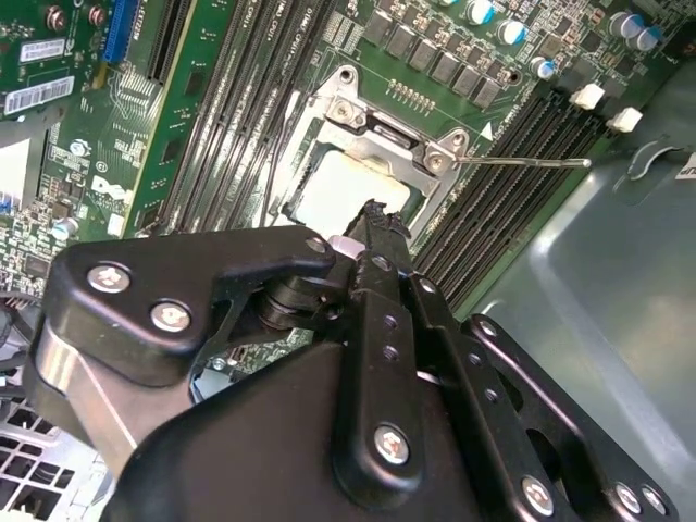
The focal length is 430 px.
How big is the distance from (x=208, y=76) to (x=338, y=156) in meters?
0.061

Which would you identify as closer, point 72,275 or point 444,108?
point 72,275

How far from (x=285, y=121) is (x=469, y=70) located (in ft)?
0.255

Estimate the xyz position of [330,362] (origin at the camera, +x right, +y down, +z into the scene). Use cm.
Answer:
(-0.3, 2.0, 8.2)

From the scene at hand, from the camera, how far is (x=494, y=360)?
10.9 centimetres

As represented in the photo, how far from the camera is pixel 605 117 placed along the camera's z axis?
0.567ft

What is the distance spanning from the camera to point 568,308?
0.182 m

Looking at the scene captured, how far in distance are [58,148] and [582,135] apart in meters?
0.233

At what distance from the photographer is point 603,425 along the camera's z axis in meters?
0.144

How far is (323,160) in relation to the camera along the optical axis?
18.9 cm

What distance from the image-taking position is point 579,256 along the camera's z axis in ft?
0.626

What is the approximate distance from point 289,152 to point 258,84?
0.031 meters

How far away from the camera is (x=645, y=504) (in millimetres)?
79

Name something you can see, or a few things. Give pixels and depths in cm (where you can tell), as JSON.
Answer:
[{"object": "silvery metal cpu cover", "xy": [350, 140], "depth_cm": 18.5}, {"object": "pale silvery square cpu", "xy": [347, 185], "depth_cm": 19.4}, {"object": "thin steel lever", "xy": [522, 162]}]

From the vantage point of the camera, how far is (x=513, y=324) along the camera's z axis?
207 mm

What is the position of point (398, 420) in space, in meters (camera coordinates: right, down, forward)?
(0.008, 0.025, 0.067)

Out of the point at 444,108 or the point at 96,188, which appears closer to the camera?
the point at 444,108

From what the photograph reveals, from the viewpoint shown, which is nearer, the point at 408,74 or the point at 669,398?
the point at 669,398
